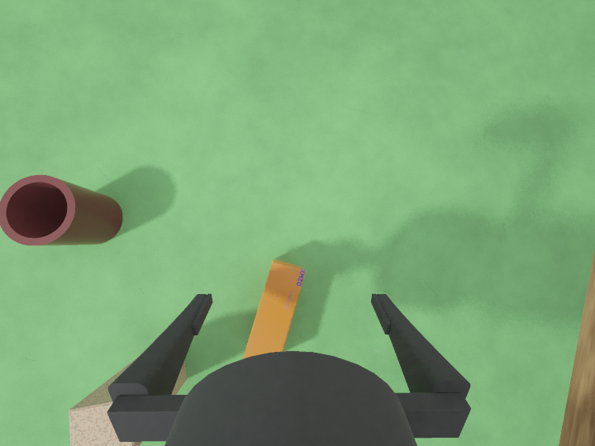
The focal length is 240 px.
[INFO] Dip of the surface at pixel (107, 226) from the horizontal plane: 88°
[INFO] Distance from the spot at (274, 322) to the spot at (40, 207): 0.184 m
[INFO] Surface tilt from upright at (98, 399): 0°
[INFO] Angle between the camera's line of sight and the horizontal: 83°
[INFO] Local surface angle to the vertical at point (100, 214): 2°
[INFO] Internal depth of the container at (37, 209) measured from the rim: 0.044 m
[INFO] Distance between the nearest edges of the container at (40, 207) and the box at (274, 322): 0.128 m
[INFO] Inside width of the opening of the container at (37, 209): 0.036 m
